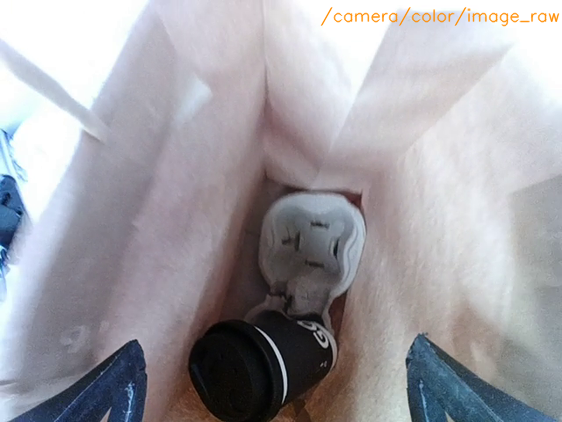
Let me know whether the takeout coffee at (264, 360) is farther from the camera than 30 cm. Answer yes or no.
No.

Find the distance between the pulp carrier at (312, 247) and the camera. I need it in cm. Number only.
29.8

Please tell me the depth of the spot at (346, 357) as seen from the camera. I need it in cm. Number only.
23.9

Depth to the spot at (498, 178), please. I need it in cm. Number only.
10.2

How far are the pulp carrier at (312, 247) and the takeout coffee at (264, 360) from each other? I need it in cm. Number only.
13.7

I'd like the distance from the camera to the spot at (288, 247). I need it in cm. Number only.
30.9

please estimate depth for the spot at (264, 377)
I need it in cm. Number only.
18.1

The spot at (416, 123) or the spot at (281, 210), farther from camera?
spot at (281, 210)

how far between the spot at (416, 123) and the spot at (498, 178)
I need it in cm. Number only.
6.1

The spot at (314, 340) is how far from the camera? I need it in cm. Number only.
23.4

